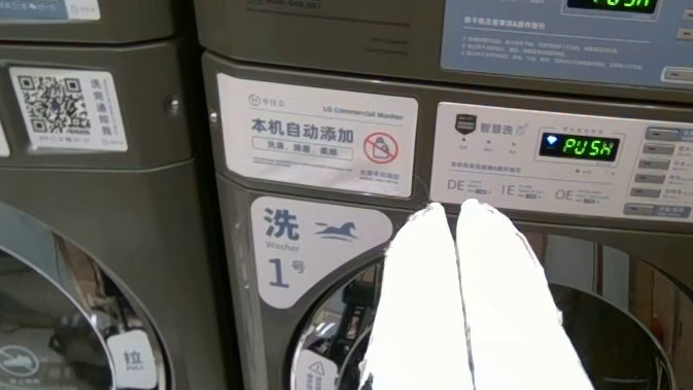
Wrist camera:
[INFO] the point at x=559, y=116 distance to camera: 593 millimeters
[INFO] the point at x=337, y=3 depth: 579 millimeters
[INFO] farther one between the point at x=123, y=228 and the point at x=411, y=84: The point at x=123, y=228
